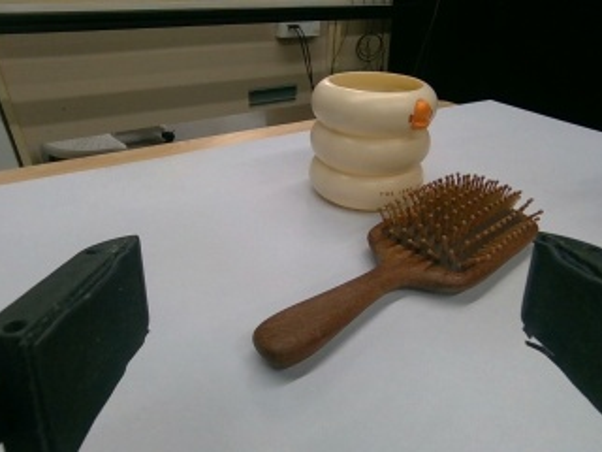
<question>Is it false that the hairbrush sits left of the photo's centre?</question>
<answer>yes</answer>
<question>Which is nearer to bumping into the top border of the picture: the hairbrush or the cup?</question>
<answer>the cup</answer>
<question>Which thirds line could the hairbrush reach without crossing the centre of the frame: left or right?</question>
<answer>right</answer>
